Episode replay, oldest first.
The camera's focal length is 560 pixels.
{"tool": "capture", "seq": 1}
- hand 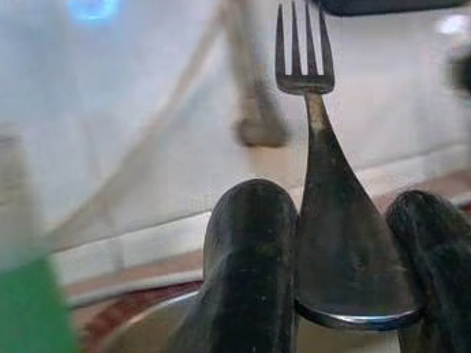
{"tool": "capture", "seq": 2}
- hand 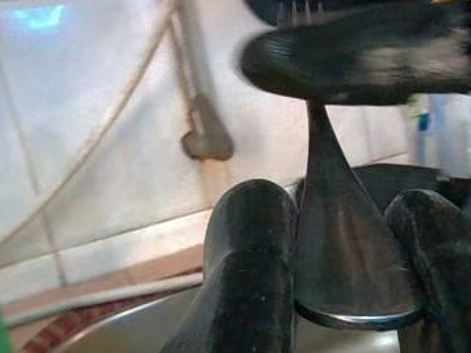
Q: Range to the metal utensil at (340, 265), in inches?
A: approx. 3.3 inches
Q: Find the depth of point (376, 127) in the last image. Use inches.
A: approx. 27.0 inches
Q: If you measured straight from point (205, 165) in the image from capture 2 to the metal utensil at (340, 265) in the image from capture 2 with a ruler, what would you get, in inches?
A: approx. 20.7 inches
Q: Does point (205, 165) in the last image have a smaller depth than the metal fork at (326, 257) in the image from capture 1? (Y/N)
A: N
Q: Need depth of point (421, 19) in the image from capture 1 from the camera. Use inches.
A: approx. 25.5 inches
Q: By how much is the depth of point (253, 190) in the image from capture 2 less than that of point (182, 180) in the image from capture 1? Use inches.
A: 18.8 inches
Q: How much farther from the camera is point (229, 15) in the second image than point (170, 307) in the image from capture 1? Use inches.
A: 4.3 inches
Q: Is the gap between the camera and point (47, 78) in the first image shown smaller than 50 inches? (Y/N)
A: Y
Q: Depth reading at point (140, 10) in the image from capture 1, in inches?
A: approx. 21.8 inches
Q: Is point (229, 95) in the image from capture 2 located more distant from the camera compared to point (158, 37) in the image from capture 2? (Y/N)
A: Y
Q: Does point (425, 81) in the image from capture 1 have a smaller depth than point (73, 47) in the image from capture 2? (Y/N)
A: N
